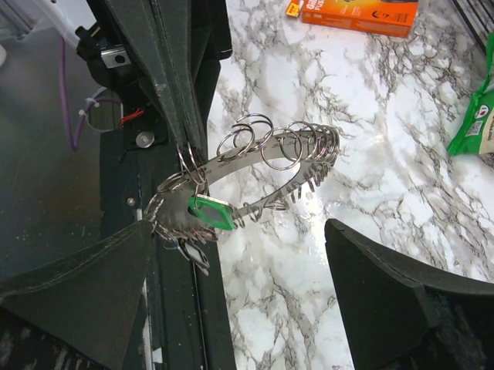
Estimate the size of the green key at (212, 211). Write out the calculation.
Physical span ≈ 2.8 cm
Edge pixels: (188, 204), (234, 219)
Apparent span = √((234 − 188)² + (219 − 204)²) = 48 px
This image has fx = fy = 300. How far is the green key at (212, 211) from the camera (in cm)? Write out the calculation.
Distance = focal length × physical span ÷ apparent span = 300 × 2.8 ÷ 48 = 17.5 cm
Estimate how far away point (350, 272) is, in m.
0.112
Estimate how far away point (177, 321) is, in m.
0.370
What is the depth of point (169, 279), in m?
0.390
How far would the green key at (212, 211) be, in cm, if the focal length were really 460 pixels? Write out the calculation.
Distance = focal length × physical span ÷ apparent span = 460 × 2.8 ÷ 48 = 26.8 cm
